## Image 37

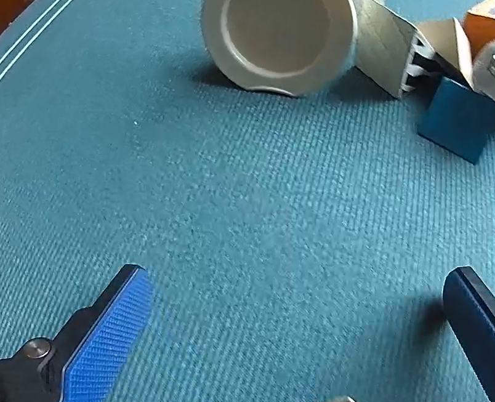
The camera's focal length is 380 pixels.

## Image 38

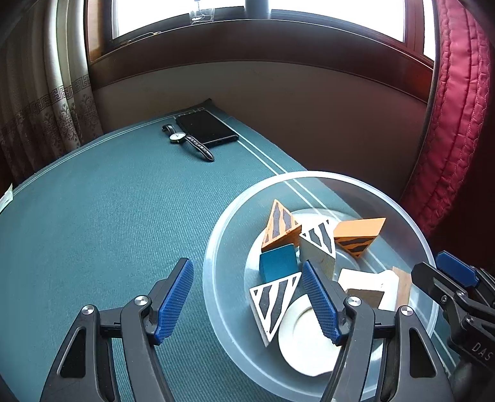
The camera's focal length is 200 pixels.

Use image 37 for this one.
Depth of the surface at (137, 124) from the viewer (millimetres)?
Roughly 160 mm from the viewpoint.
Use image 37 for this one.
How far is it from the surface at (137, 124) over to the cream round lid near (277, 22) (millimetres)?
Approximately 74 mm.
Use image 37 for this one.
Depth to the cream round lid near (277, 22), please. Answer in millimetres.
It's 145 mm away.
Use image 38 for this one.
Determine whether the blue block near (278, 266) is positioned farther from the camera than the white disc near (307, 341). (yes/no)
yes
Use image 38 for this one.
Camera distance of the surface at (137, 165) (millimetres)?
I'd say 280 mm.
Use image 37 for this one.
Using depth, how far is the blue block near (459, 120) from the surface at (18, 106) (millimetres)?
Around 218 mm.
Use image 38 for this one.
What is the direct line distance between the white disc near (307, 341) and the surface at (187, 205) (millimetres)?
Straight line: 184 mm.
